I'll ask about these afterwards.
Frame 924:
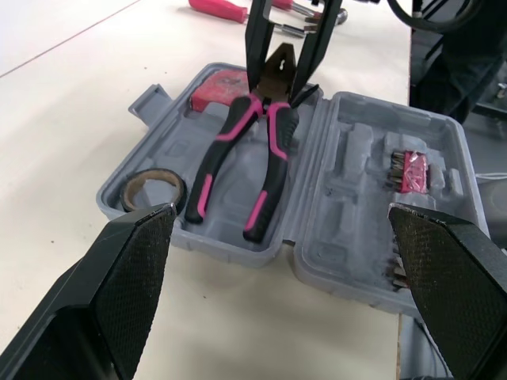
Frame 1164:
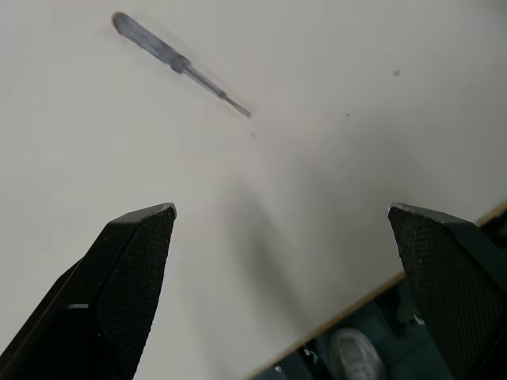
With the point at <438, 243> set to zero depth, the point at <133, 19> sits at 16.0cm.
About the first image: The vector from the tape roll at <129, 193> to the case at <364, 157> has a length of 17.8cm.
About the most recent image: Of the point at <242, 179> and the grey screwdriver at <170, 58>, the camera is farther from the grey screwdriver at <170, 58>.
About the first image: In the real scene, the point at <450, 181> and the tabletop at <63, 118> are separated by 32.8cm, point to point.
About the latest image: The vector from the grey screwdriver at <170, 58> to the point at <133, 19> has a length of 5.2cm.
